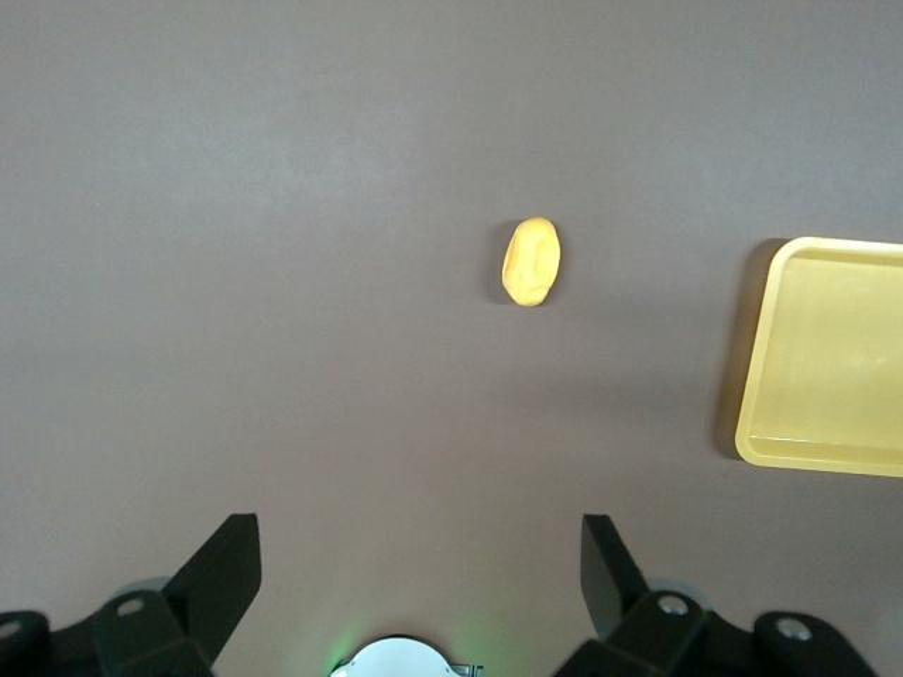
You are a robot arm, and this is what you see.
How far forward must the end effector still travel before its fingertips come level with the small oblong yellow potato?
(1) 60cm
(2) 19cm
(3) 28cm
(4) 41cm
(4)
Does reaching the small oblong yellow potato mean moving the hand left or right?
(1) right
(2) left
(1)
Quick one: in the hand's frame, is the small oblong yellow potato up or down from the tool line, and how far?
(1) 12cm down
(2) 12cm up
(2)
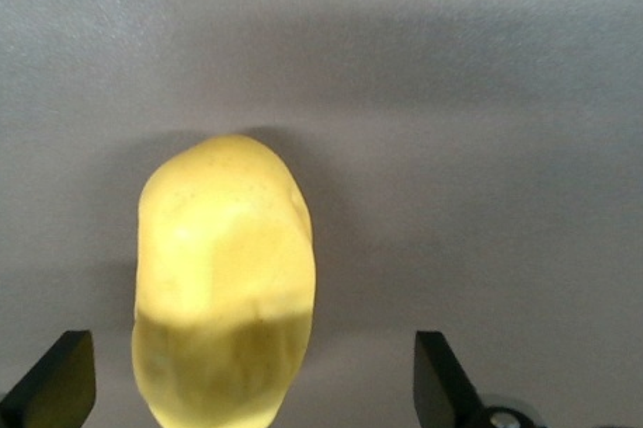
Quick one: in the hand's frame, is the small oblong yellow potato up or down from the tool line, and how far?
(1) 4cm down
(2) 4cm up
(2)
